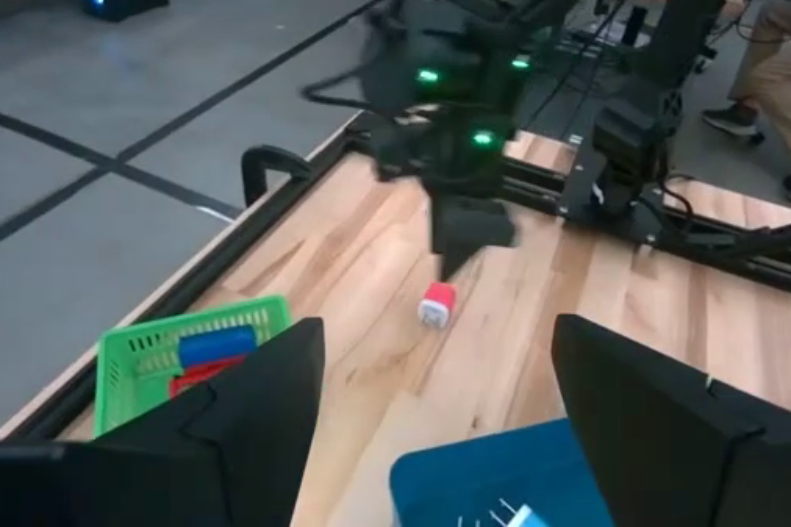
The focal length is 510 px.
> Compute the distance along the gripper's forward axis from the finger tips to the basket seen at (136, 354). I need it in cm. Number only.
28.0
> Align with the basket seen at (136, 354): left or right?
left
